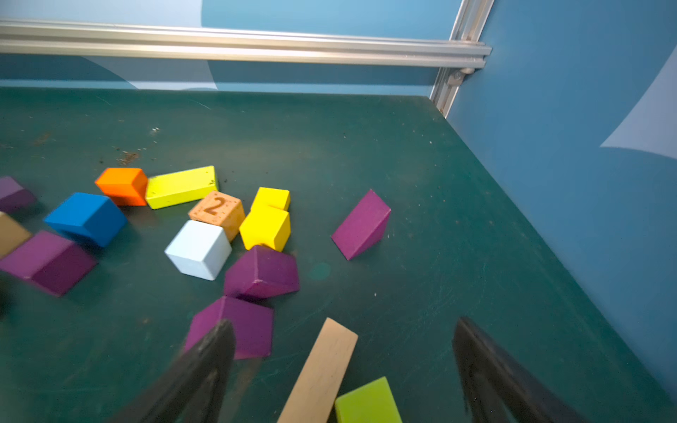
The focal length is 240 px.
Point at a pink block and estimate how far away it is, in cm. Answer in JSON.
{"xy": [250, 318], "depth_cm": 16.4}
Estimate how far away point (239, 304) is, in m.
0.16
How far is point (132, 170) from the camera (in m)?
0.23
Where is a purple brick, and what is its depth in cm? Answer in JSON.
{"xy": [360, 231], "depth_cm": 21.7}
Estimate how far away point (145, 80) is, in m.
0.38
